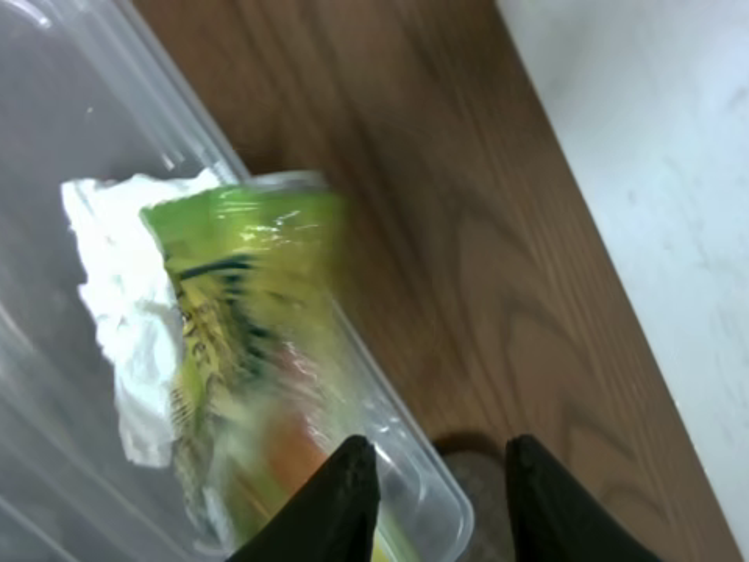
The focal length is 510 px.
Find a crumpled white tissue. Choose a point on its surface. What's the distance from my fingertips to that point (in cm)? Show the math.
Where the fingertips would meet: at (430, 460), depth ≈ 9.5 cm
Crumpled white tissue: at (113, 297), depth ≈ 22.0 cm
Forward = object depth - fingertip depth = 22.0 - 9.5 = 12.5 cm
Right of the fingertips ≈ -14.0 cm
Down from the fingertips ≈ -2.7 cm
Total distance = √(forward² + right² + down²) = √(12.5² + (-14.0)² + (-2.7)²) = 19.0 cm
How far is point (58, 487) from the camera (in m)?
0.24
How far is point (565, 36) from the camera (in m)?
0.31
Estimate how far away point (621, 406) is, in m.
0.43
